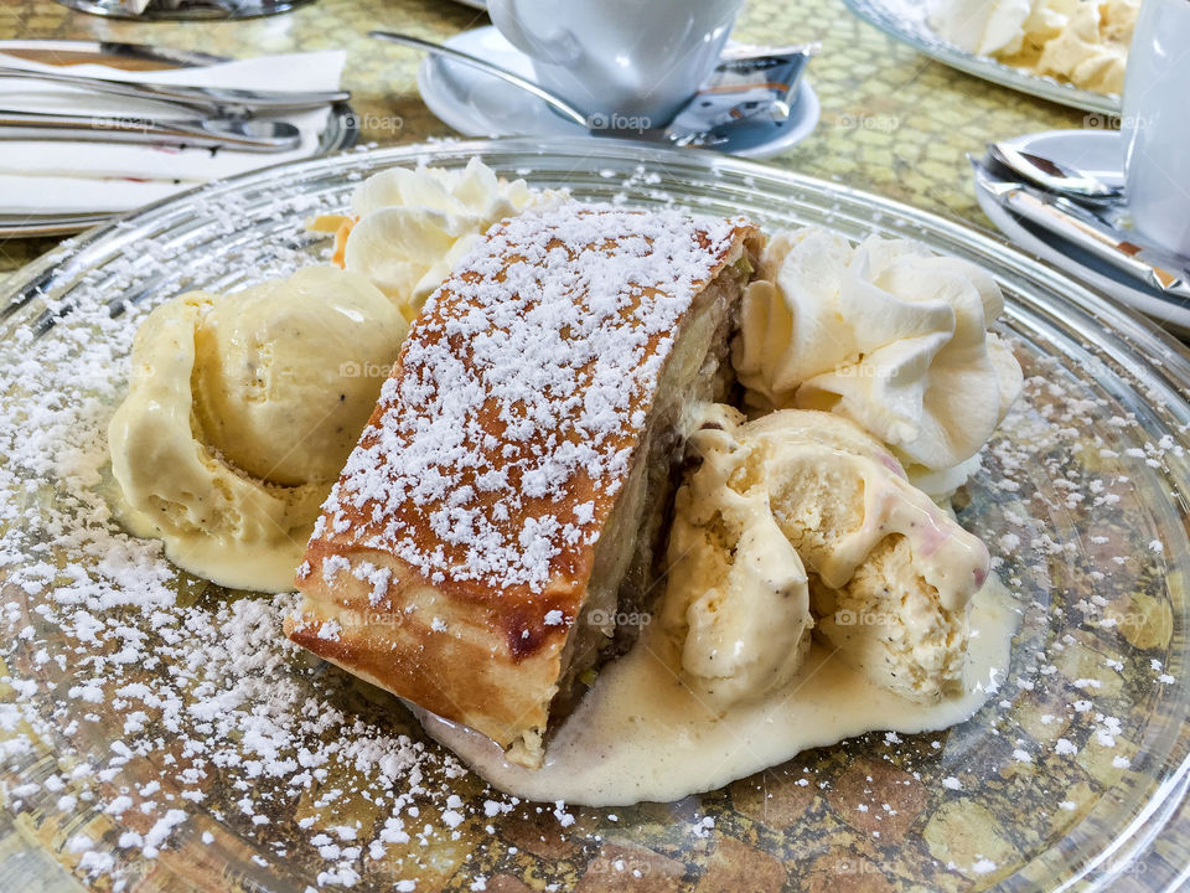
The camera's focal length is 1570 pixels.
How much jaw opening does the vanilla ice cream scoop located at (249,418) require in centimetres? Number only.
5.3

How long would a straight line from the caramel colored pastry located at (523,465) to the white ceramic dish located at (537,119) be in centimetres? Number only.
22.2

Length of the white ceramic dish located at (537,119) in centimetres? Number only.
12.7

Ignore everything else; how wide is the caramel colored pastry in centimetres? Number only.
6.3

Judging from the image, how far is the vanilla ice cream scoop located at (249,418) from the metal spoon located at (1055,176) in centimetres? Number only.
26.2

